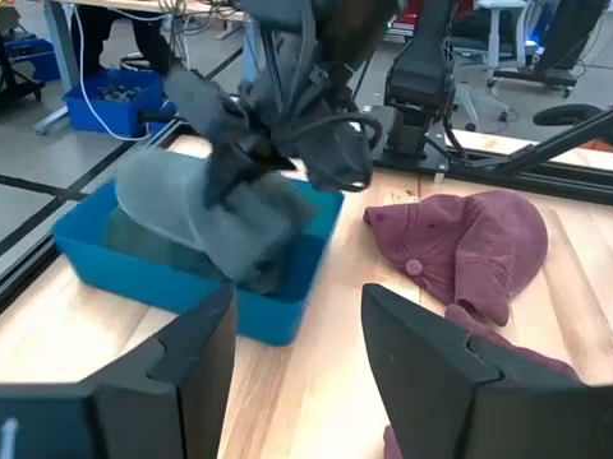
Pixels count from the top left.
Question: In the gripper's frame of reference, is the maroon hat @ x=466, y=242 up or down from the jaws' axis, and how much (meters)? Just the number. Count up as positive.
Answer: -0.106

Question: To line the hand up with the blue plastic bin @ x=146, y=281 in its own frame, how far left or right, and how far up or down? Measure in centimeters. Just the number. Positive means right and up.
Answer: (-11.8, -11.3)

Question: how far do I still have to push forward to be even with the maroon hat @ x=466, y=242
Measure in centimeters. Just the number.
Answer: 32.1

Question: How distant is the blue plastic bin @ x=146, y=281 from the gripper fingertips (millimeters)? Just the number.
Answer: 290

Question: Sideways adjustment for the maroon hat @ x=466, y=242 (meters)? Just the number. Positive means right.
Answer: 0.209

